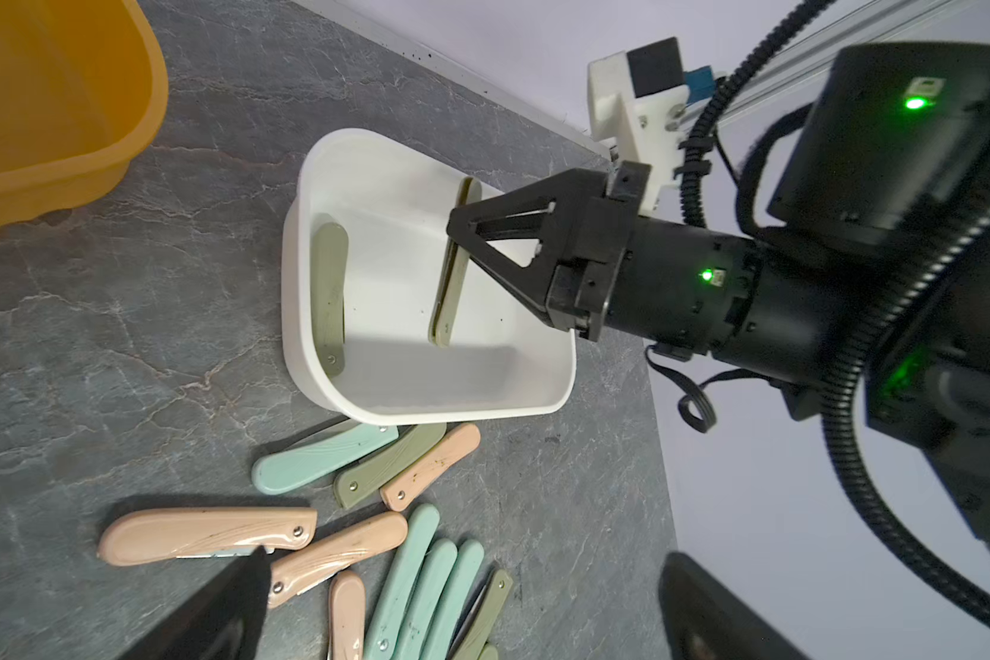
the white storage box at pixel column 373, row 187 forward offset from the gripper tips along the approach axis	24 cm
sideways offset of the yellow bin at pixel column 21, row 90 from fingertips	20 cm to the left
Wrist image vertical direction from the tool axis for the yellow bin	Up
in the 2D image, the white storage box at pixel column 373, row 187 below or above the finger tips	Above
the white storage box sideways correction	5 cm to the left
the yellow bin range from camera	19 cm
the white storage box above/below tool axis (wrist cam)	6 cm up
